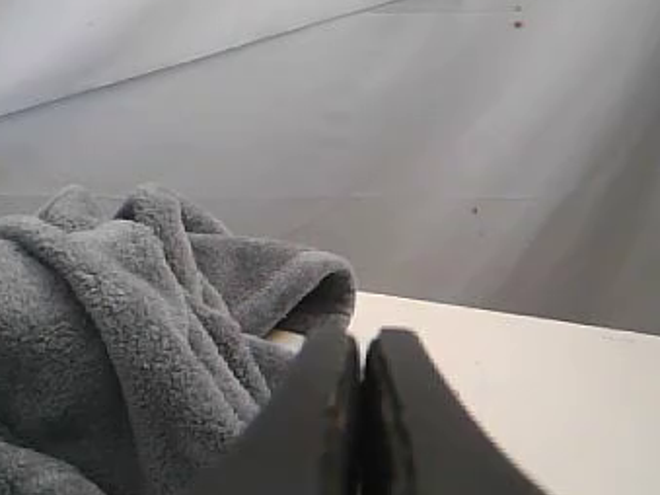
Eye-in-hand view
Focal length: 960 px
Estimate how far from the lens the grey towel at (x=84, y=359) is.
Answer:
43.6 cm
Where is the grey towel at (x=84, y=359) left-right relative to the gripper fingers, and how far?
Answer:
Left: 11.8 cm
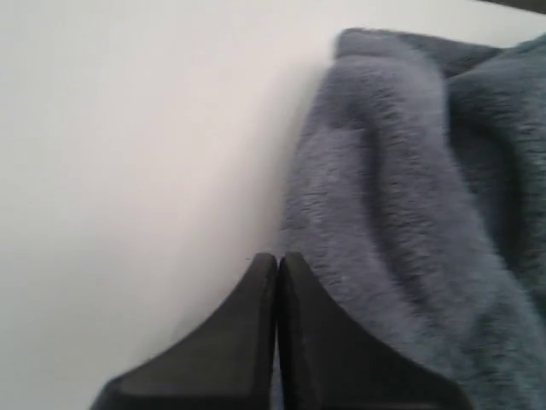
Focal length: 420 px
Estimate how far from the lens the grey towel at (x=415, y=209) is.
Answer:
15.2 cm
Where is the grey towel at (x=415, y=209) left-right relative to the gripper fingers, and how far?
Answer:
Right: 5.1 cm
